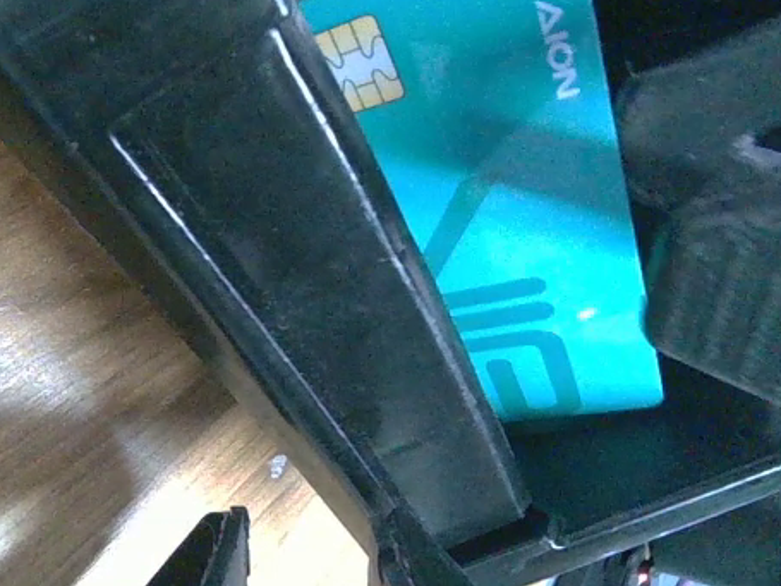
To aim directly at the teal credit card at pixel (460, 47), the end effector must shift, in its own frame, up.
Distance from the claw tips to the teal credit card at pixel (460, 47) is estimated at 7.0 cm.
